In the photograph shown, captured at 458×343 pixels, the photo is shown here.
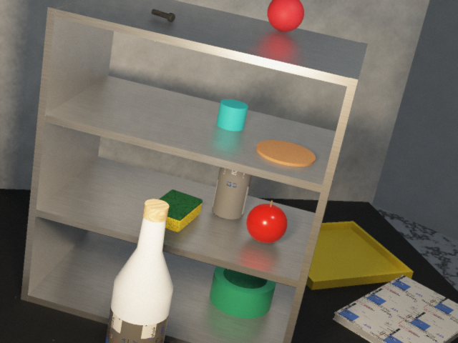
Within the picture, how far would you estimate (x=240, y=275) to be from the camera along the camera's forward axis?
134.4cm

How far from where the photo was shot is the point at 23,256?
4.413 ft

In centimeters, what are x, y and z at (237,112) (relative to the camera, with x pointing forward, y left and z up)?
(117.3, -1.3, 9.0)

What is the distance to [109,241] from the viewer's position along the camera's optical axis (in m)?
1.427

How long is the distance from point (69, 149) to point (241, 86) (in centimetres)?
51.0

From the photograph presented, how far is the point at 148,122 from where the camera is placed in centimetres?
115.1

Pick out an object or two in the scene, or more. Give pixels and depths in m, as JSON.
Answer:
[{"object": "tray", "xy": [351, 259], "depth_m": 1.559}]

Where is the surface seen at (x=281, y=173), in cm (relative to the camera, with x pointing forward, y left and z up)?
(106.0, -7.3, -0.2)

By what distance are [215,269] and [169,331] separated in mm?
151

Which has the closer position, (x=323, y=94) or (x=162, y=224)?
(x=162, y=224)

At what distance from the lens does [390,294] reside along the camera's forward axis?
4.689ft

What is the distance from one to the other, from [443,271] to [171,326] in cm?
214.6

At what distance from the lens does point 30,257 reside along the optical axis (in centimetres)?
119.3

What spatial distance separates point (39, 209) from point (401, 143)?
8.420ft

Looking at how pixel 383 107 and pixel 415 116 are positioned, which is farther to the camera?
pixel 415 116

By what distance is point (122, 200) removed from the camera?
4.079ft

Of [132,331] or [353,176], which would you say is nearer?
[132,331]

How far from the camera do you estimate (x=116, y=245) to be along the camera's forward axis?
4.649 ft
